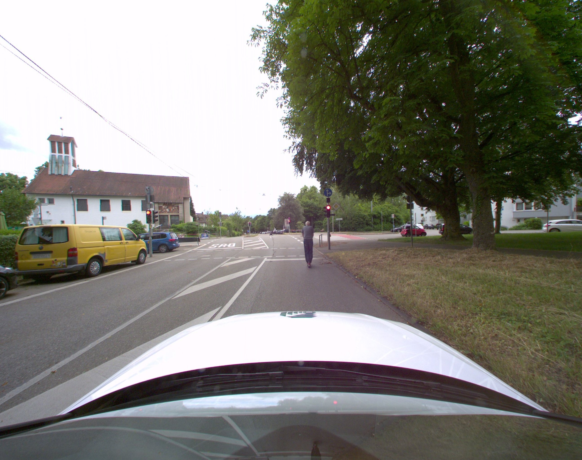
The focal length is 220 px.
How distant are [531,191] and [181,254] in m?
24.9

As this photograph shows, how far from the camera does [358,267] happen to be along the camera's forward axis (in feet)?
24.2

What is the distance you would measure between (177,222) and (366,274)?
1905 inches

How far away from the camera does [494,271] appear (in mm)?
4938

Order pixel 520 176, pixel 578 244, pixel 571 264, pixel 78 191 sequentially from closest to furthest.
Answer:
pixel 571 264 < pixel 578 244 < pixel 520 176 < pixel 78 191

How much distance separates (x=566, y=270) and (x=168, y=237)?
2000cm

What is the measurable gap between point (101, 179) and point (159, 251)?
41877 millimetres

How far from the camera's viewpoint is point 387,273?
5.90 m

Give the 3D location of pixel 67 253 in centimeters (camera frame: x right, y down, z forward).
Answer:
(-768, 83, 734)

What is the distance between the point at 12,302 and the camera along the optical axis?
5201mm

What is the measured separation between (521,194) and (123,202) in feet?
187

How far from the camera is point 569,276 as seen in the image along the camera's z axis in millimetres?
4186

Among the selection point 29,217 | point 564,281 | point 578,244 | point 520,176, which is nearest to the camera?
point 564,281

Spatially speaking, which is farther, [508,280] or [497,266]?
[497,266]

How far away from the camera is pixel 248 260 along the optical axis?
1113 cm

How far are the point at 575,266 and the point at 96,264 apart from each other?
47.2 feet

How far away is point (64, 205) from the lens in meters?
39.3

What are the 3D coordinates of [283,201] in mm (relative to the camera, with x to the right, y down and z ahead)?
(-2979, -7003, 56604)

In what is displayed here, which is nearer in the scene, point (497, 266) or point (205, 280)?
point (497, 266)

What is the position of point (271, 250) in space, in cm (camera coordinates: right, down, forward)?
(-176, 158, 1619)

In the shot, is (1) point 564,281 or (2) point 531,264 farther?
(2) point 531,264

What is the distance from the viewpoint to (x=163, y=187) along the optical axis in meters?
48.1

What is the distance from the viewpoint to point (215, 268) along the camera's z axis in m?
8.98
